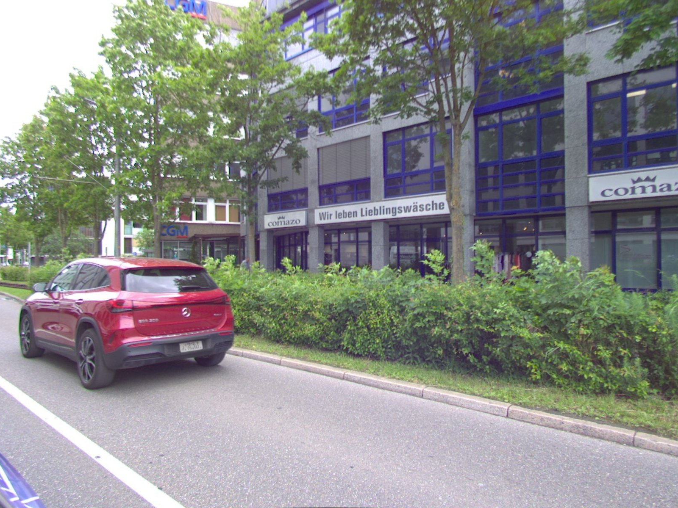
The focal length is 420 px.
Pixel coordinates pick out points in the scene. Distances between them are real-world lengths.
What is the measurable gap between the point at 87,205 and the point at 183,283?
2853 cm

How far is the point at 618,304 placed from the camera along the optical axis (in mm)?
4629

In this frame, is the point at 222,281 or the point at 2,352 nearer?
the point at 222,281

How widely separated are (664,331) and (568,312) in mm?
852

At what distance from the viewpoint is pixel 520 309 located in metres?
4.75

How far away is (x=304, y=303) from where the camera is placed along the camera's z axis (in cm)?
690

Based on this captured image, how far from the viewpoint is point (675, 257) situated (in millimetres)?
13947

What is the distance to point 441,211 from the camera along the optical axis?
15.9 meters

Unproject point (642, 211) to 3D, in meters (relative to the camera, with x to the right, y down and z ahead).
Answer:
(10.38, -1.43, 14.69)

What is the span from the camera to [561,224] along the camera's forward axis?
16.3 m

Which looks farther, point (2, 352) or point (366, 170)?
point (366, 170)

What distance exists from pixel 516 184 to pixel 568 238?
10.7 ft

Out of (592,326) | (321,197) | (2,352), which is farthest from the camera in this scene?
(321,197)

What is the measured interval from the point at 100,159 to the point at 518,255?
972 inches

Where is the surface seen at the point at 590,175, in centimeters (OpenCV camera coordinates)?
(761, -230, 1297)

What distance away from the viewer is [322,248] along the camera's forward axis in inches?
805

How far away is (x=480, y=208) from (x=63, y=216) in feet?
99.6

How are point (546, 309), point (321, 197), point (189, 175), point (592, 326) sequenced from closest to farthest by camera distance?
point (592, 326)
point (546, 309)
point (321, 197)
point (189, 175)

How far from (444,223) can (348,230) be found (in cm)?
537

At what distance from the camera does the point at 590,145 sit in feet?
43.1

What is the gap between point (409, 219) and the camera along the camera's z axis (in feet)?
55.5

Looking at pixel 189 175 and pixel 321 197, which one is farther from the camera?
pixel 189 175

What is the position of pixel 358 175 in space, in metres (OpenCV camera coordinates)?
(0.86, -3.40, 18.74)
